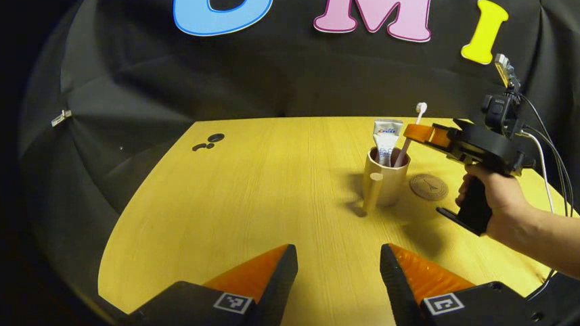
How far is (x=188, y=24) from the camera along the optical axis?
0.419m

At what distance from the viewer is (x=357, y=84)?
590 mm

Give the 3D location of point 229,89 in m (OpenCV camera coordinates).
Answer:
(-0.194, -0.247, 0.613)

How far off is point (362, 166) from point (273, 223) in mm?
250

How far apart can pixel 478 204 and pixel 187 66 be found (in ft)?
2.438

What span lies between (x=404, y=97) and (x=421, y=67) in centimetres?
13.1

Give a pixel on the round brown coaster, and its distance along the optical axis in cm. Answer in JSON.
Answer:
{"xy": [428, 187], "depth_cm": 39.2}

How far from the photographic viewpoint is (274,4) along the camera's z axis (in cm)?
40.6

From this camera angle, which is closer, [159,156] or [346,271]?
[346,271]

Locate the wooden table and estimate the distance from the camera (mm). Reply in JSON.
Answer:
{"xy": [259, 208], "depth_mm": 392}

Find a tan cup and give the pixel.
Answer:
[385,180]

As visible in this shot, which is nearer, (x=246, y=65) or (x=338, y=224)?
(x=338, y=224)

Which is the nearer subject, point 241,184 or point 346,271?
point 346,271

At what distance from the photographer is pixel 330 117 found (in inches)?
27.32

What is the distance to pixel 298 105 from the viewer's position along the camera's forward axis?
0.659 meters

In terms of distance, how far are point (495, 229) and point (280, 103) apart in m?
0.642

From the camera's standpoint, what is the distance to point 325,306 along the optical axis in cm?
23.0

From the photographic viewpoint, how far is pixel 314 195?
1.350 feet

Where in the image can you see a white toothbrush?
[421,108]

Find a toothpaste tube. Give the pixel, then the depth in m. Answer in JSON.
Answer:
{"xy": [386, 136], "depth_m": 0.338}

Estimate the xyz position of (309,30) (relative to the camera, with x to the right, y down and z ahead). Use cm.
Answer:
(3.0, -38.8, 46.6)

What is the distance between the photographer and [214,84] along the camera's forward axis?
1.947 feet
